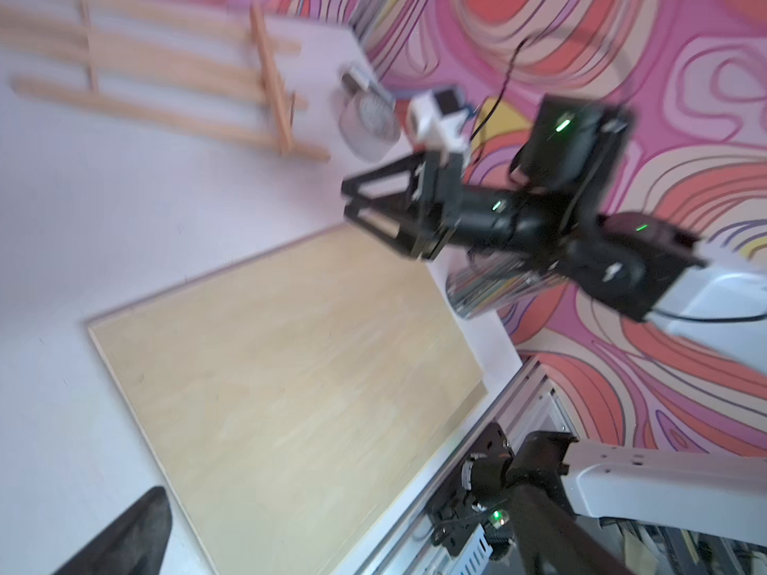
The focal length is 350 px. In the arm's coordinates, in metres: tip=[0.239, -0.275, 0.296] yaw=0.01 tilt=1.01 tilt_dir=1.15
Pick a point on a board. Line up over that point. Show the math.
Board: pixel (299, 374)
Where the gripper would land: (167, 483)
Offset right in the picture ≈ 0.121 m
Offset up in the picture ≈ 0.106 m
Picture right, in the arm's axes = (cos(yaw), sin(yaw)) = (cos(0.01), sin(0.01)) = (1.000, 0.010)
Picture up, in the arm's axes = (-sin(yaw), cos(yaw)) = (-0.010, 1.000)
Move = offset right × picture right + offset up × picture up = 0.121 × (1.000, 0.010) + 0.106 × (-0.010, 1.000) = (0.120, 0.107) m
Goal = tip + move = (0.239, -0.275) + (0.120, 0.107) = (0.359, -0.168) m
Length of the move = √(0.120² + 0.107²) = 0.161 m
Already lined up (within 0.02 m)? 0.161 ≥ 0.02, so no
